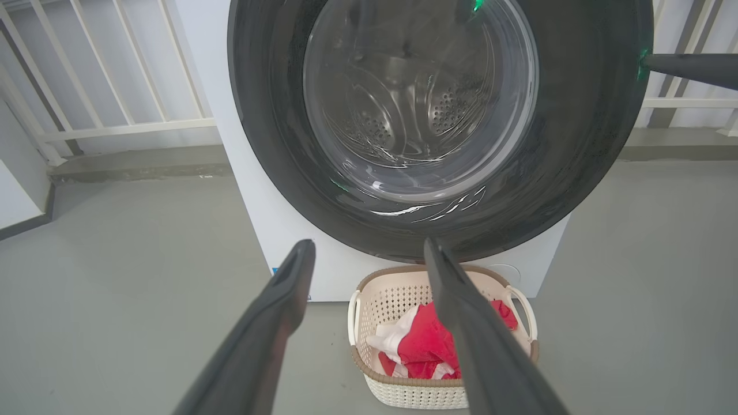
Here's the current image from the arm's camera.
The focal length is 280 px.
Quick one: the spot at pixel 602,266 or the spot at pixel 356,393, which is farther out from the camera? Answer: Between the spot at pixel 356,393 and the spot at pixel 602,266, the greater distance from the camera belongs to the spot at pixel 602,266.
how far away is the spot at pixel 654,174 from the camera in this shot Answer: The spot at pixel 654,174 appears at a camera distance of 45.8 inches.
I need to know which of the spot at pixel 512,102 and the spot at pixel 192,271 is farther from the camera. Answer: From the camera's viewpoint, the farther of the spot at pixel 512,102 and the spot at pixel 192,271 is the spot at pixel 192,271.
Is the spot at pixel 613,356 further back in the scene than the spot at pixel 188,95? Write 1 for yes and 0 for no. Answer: 0
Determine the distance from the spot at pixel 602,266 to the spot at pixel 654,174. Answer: Going straight from the spot at pixel 602,266 to the spot at pixel 654,174 covers 30.5 inches.
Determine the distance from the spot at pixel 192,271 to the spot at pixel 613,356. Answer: The distance separating the spot at pixel 192,271 and the spot at pixel 613,356 is roughly 43.6 inches.
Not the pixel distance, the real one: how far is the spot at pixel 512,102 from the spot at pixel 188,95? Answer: Going straight from the spot at pixel 512,102 to the spot at pixel 188,95 covers 55.8 inches.
